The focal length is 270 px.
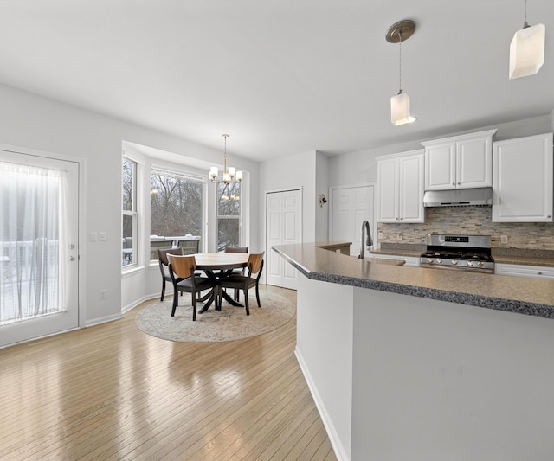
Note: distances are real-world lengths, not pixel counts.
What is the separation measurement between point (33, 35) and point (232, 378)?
9.96ft

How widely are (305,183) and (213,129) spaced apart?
2015mm

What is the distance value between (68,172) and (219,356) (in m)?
2.74

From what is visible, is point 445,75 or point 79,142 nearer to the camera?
point 445,75

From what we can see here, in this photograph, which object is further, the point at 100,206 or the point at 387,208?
the point at 387,208

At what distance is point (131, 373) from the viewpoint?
7.30 feet

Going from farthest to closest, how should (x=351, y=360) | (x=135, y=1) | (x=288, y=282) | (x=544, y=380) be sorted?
(x=288, y=282) > (x=135, y=1) > (x=351, y=360) > (x=544, y=380)

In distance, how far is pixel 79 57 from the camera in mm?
2260

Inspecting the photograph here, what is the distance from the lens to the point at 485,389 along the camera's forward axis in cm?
93

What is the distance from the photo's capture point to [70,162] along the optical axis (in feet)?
10.4

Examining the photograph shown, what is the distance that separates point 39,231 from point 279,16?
3184 millimetres

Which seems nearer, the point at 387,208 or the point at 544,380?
the point at 544,380

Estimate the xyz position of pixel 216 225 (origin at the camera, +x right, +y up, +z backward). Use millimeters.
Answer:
(-1264, 109, -5625)

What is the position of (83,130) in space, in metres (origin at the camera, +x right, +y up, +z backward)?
(-2.36, 1.22, -3.26)

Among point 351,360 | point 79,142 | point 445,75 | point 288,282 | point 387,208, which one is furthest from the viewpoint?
point 288,282

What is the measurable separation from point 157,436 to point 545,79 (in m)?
4.26

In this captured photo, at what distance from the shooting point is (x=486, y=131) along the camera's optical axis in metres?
3.35

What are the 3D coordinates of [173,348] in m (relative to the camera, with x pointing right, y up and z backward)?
(-1.03, -1.18, -2.67)

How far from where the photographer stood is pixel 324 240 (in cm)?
534

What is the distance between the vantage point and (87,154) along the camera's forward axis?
3303 mm

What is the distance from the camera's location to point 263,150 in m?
5.00

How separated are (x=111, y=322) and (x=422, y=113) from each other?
4721 millimetres

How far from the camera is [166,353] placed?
2.57 metres
